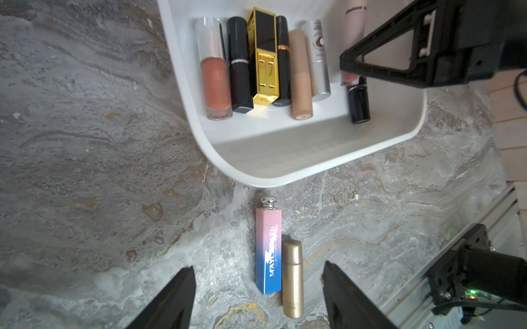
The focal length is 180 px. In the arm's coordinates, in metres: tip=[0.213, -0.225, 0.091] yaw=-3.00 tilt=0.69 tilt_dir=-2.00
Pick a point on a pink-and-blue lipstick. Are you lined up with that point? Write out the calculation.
Pink-and-blue lipstick: pixel (267, 245)
Where the gripper would land, going straight down: (223, 235)
Offset right in the picture ≈ 0.035 m
Offset up in the picture ≈ -0.007 m
Picture right, in the arm's axes = (cos(yaw), sin(yaw)) = (cos(-3.00), sin(-3.00)) = (-0.990, -0.141)
Picture up, in the arm's axes = (-sin(yaw), cos(yaw)) = (0.141, -0.990)
Move = offset right × picture right + offset up × picture up = 0.035 × (-0.990, -0.141) + (-0.007) × (0.141, -0.990) = (-0.036, 0.002) m
Goal = tip + move = (0.213, -0.225) + (-0.036, 0.002) = (0.177, -0.223) m
Distance to move = √((-0.036)² + 0.002²) = 0.036 m
Lined up (within 0.02 m)? 0.036 ≥ 0.02, so no
